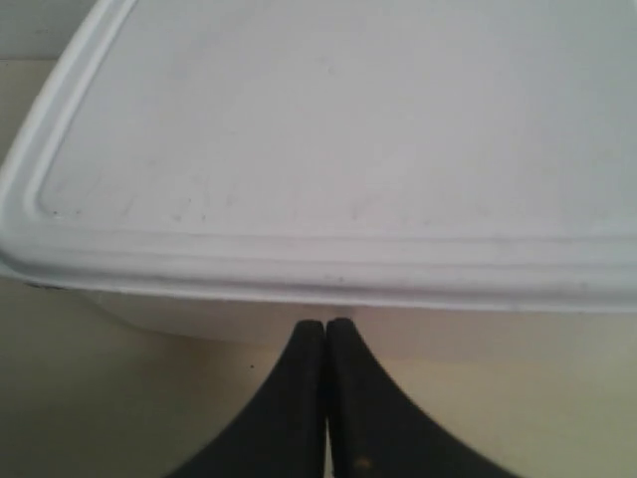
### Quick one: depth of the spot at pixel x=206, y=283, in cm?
~12 centimetres

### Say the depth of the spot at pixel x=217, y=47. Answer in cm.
~17 centimetres

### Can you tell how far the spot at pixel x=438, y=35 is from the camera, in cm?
~15 centimetres

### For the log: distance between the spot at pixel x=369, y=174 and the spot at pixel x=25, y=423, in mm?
~151 millimetres

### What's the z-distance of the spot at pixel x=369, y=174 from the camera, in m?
~0.13 metres

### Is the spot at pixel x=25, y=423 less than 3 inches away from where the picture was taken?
No

